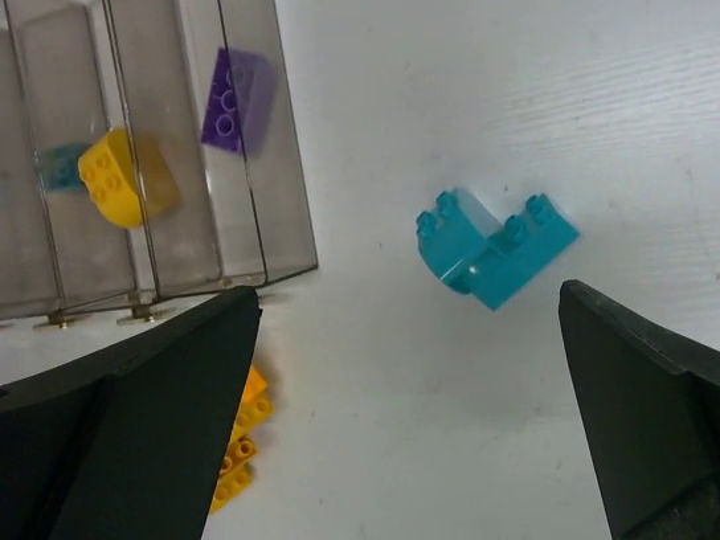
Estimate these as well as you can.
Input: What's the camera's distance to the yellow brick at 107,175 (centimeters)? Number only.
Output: 34.1
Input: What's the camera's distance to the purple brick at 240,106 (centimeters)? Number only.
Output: 32.6
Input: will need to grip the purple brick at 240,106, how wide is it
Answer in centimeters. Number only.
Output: 3.8
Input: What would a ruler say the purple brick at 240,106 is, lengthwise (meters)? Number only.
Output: 0.062
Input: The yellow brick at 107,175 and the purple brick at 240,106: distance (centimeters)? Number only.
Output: 10.3
